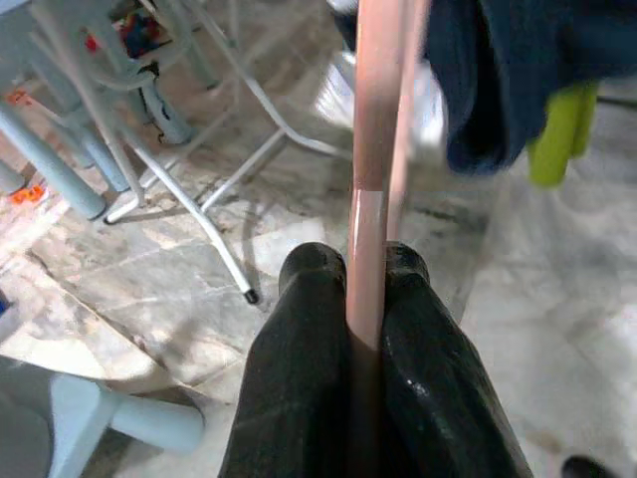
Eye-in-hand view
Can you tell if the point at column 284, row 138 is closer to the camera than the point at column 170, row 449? No
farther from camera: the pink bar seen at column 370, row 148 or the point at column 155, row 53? The point at column 155, row 53
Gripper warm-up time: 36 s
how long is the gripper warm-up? The gripper warm-up is 36 s.
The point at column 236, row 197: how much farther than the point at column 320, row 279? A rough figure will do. 104 centimetres
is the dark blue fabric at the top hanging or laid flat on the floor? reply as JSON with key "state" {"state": "hanging"}
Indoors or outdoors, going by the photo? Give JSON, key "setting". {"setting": "indoors"}
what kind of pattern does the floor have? The floor has a marble-like pattern with irregular veins and patches.
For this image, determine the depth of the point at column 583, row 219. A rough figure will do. 89 centimetres
